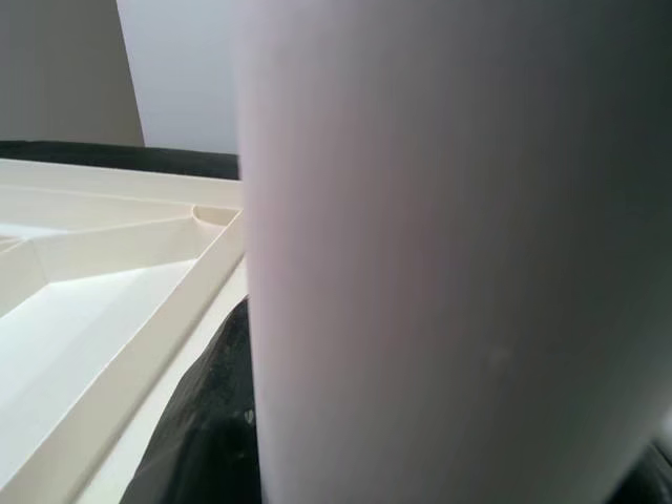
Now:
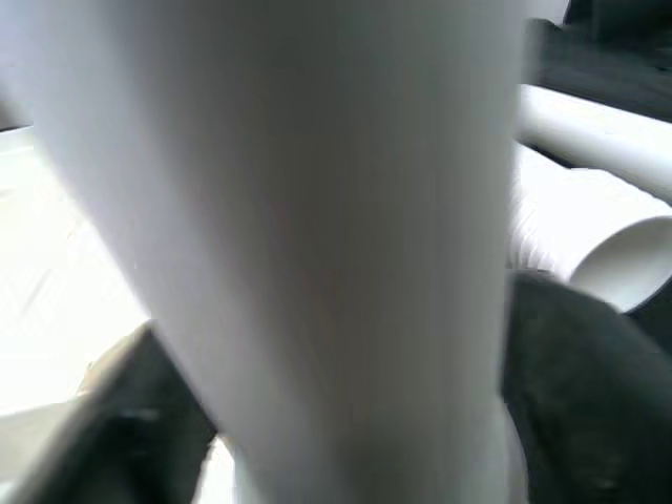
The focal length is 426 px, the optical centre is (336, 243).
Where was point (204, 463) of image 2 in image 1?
out of view
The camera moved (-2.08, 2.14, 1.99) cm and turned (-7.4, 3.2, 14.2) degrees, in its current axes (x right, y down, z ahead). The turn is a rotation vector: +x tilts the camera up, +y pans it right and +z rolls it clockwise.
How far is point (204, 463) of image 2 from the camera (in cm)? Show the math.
In image 1: out of view, so can't triangulate
Depth ≈ 6.5 cm
